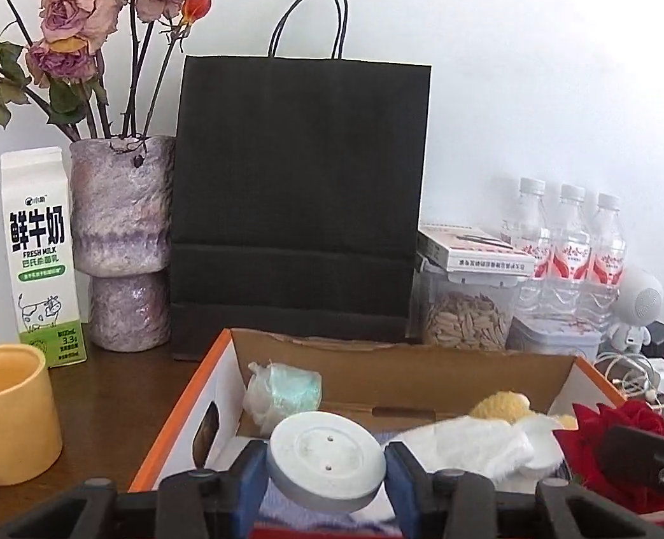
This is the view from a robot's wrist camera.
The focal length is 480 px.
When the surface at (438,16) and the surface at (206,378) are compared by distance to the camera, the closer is the surface at (206,378).
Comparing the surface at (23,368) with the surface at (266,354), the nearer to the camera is the surface at (23,368).
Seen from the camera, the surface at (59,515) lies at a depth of 7.3 centimeters.
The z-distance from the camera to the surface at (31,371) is 31.9 centimeters.
